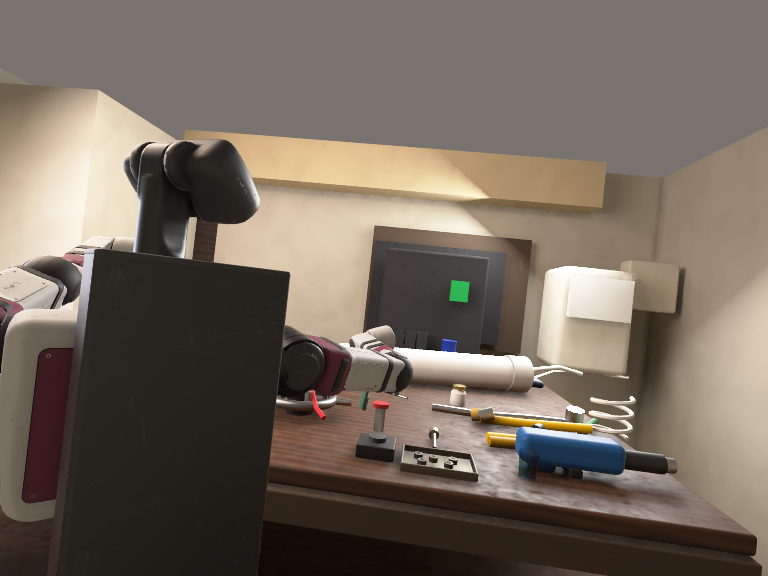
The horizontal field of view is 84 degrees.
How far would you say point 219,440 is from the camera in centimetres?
41.8

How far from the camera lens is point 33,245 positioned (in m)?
2.585

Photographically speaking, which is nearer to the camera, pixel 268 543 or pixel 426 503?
pixel 426 503

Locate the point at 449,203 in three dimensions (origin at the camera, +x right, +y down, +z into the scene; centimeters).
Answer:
(55.4, -71.5, 361.7)

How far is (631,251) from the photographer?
348.2 centimetres

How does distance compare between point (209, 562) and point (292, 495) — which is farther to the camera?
point (292, 495)

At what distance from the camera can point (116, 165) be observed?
2780 millimetres

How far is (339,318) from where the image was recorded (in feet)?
12.069

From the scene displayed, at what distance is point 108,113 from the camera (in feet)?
8.747

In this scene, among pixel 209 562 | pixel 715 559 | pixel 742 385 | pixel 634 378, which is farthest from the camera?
pixel 634 378

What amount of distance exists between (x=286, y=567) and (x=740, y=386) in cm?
259.1

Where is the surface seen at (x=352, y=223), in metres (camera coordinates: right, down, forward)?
(-0.272, -0.556, 3.686)

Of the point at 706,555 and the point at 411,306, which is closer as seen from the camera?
the point at 706,555

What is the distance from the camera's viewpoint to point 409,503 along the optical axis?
107.7cm

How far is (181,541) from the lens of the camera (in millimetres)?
401

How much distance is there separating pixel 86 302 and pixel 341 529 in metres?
0.926

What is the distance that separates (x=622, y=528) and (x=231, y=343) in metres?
1.082

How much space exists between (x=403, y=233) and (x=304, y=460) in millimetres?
2617

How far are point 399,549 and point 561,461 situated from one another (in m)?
1.207

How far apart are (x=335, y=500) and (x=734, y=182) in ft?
9.936

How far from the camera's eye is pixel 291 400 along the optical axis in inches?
57.86

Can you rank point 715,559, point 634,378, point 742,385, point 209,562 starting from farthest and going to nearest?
point 634,378, point 742,385, point 715,559, point 209,562

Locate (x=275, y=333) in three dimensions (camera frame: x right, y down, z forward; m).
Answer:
(-0.114, 0.048, 0.449)
